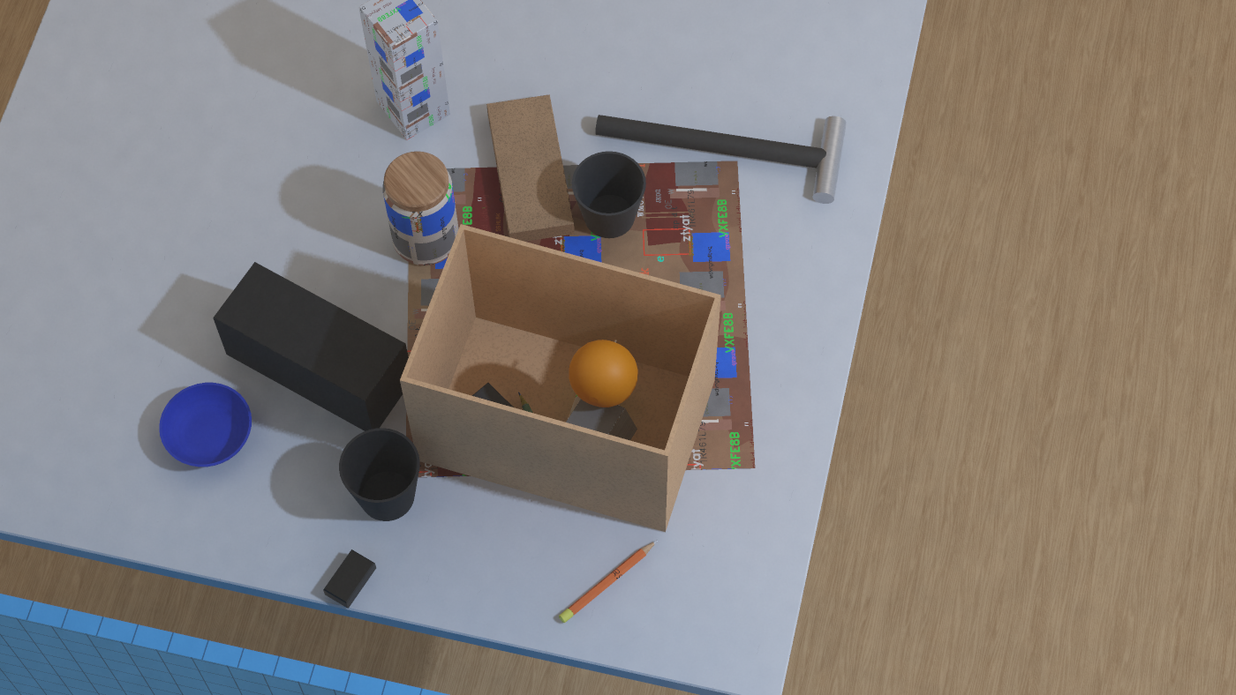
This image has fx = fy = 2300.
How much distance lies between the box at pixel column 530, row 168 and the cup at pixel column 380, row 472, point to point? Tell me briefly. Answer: Somewhere around 42 cm.
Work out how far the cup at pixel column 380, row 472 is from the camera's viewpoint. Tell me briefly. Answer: Looks like 265 cm.
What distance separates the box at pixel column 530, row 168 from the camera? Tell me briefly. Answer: Looks like 280 cm.
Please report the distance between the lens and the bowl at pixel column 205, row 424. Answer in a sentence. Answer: It's about 268 cm away.
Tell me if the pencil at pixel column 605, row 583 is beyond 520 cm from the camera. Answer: No
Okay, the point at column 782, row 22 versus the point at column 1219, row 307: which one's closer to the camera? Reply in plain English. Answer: The point at column 782, row 22, by the look of it.
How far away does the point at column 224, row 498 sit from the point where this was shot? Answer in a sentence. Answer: The depth is 264 cm.
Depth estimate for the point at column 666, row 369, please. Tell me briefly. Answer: 270 cm or so.
